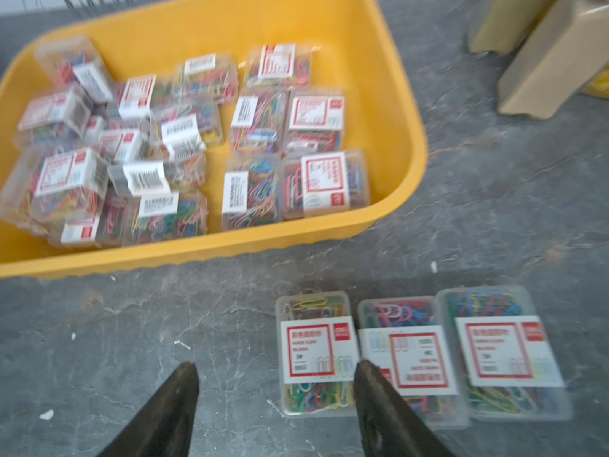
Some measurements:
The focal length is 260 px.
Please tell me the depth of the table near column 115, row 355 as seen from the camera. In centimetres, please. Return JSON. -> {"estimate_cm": 19.4}
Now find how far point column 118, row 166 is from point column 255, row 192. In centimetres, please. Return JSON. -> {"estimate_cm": 11.4}
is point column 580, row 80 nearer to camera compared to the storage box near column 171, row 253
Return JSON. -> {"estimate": false}
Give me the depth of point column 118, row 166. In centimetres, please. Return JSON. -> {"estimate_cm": 19.3}
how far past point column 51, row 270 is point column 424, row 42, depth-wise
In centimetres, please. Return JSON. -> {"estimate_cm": 15.2}
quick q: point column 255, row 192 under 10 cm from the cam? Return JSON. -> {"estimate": false}
